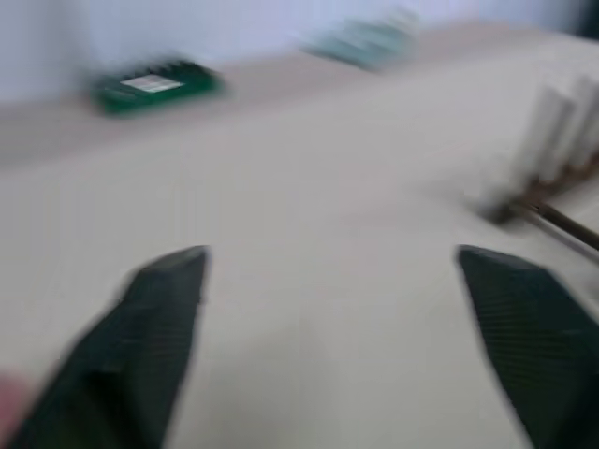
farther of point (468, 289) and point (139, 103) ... Point (139, 103).
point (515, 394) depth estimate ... 7 cm.
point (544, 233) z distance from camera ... 27 cm.
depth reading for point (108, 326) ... 6 cm.
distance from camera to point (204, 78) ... 49 cm.
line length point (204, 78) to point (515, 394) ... 50 cm.
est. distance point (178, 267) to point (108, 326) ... 2 cm.
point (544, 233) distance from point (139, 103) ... 45 cm.
